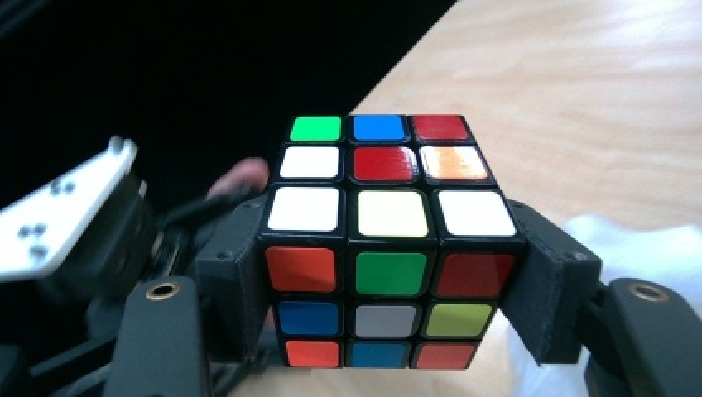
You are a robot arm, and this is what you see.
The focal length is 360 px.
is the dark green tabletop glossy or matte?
The tabletop isn't dark green, it's a light wood tone with a bit of sheen.
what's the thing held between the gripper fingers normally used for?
It's a twisty puzzle you turn until each face is a single color.
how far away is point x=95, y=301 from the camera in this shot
17 cm
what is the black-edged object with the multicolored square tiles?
It's a 3x3 Rubik's-style cube.
